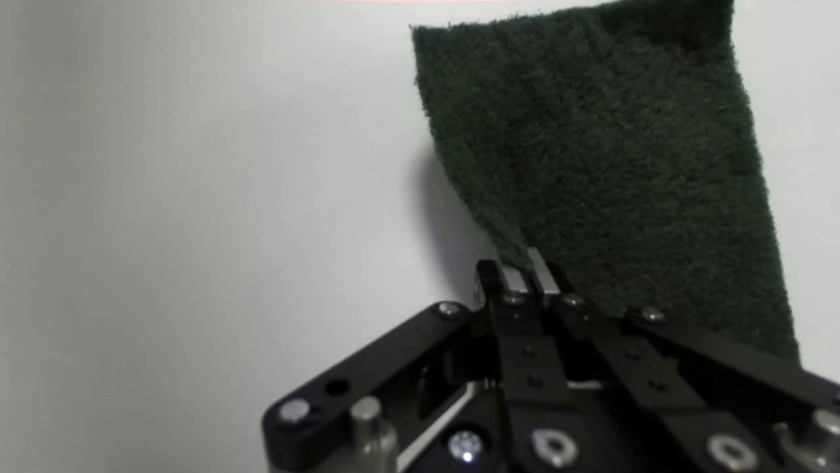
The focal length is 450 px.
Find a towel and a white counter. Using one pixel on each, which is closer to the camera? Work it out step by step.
Towel: at (617, 165), depth ≈ 16.5 cm
White counter: at (262, 198), depth ≈ 19.2 cm
Comparison: 16.5 < 19.2
Closer: towel
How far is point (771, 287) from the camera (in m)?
0.161
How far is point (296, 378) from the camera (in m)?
0.195
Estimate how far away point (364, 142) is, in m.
0.186
